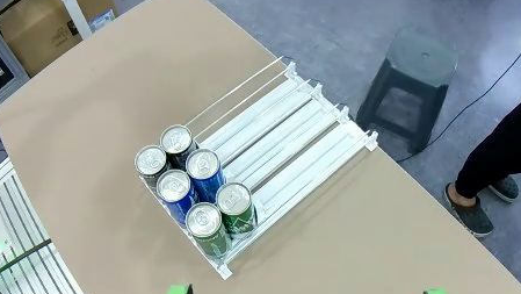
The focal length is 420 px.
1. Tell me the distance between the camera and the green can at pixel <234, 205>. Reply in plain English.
58.9 cm.
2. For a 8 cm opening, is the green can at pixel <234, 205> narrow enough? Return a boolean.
true
